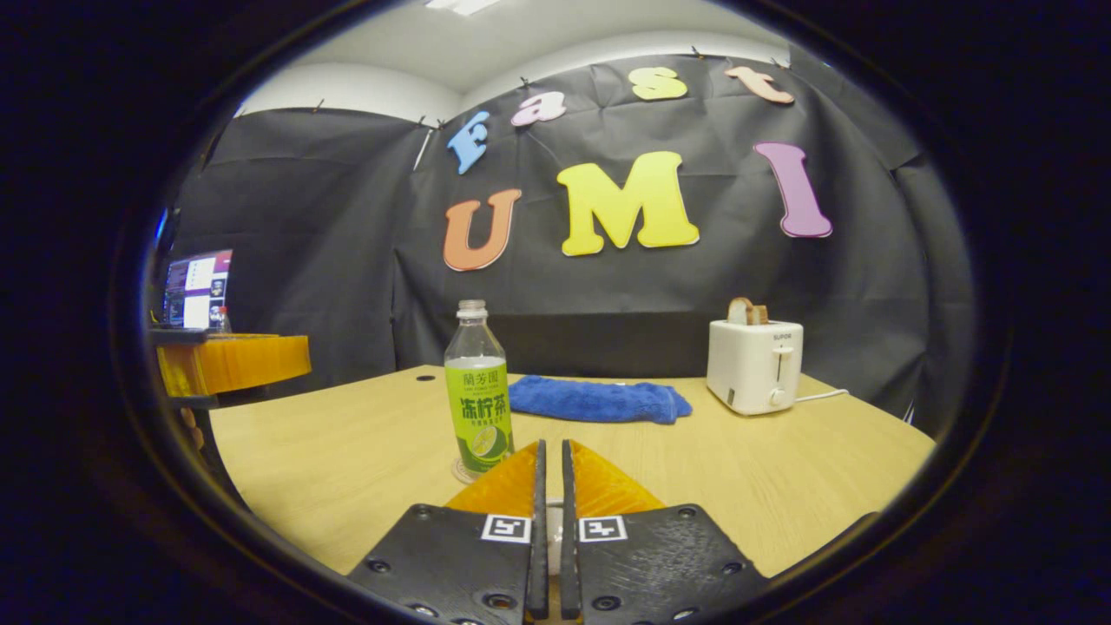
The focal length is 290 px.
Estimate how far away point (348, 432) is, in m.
0.383
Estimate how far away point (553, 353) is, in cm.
78.9
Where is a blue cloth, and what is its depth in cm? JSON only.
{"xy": [595, 402], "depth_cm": 51.4}
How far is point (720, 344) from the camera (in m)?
0.490
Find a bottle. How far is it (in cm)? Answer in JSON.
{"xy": [476, 354], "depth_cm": 26.1}
